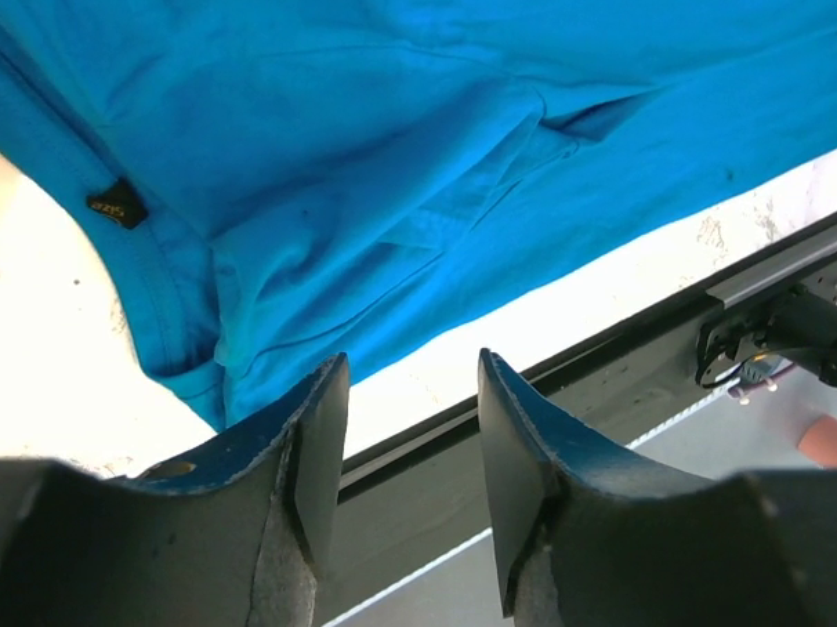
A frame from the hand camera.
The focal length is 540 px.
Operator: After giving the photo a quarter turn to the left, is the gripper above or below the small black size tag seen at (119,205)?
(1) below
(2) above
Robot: 2
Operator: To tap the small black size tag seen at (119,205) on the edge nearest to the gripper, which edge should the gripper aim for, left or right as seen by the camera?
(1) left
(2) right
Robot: 2
